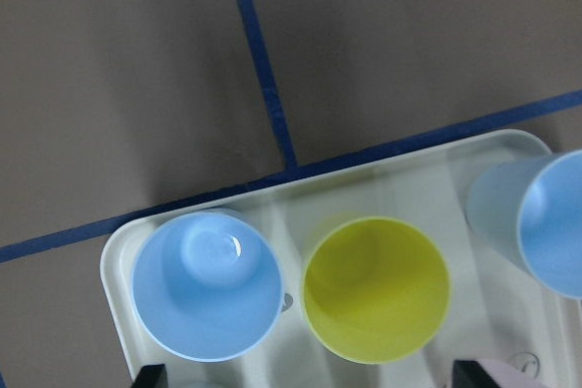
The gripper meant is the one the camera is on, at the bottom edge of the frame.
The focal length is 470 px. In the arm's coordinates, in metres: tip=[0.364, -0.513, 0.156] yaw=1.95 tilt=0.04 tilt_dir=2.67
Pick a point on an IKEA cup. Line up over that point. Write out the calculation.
IKEA cup: pixel (206, 277)
Going straight down, the gripper lands at: (284, 271)
Gap right in the picture ≈ -0.052 m
Gap up in the picture ≈ -0.001 m
Picture right, in the arm's axes = (cos(yaw), sin(yaw)) = (cos(1.95), sin(1.95)) = (-0.370, 0.929)
Picture up, in the arm's axes = (-sin(yaw), cos(yaw)) = (-0.929, -0.370)
Move = gap right × picture right + gap up × picture up = -0.052 × (-0.370, 0.929) + (-0.001) × (-0.929, -0.370) = (0.020, -0.048) m
Target = tip + move = (0.364, -0.513) + (0.020, -0.048) = (0.384, -0.561) m
Distance to move = √(0.020² + (-0.048)²) = 0.052 m
Lined up before moving (within 0.02 m)? 0.052 ≥ 0.02, so no
